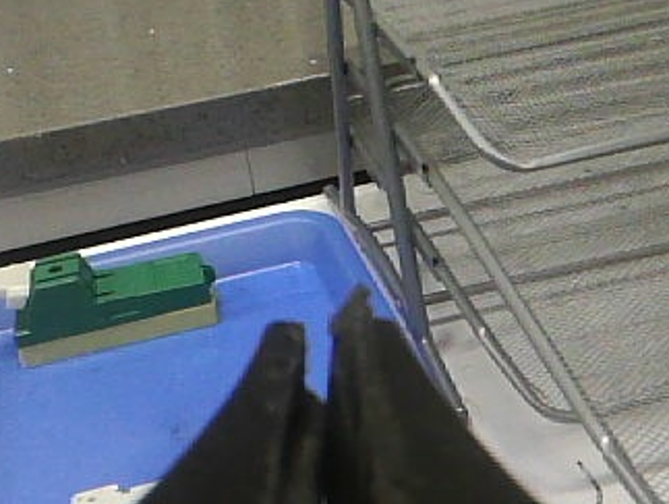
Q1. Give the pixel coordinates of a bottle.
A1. No bottle visible.

Q2. Find the green block and give the pixel.
A2. 119,303

Q3. Quick one: point 547,200 nearer the lens than the flat blue plastic tray @ 5,436? Return a boolean.
A3. False

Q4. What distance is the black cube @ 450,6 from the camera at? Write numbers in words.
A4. Not visible.

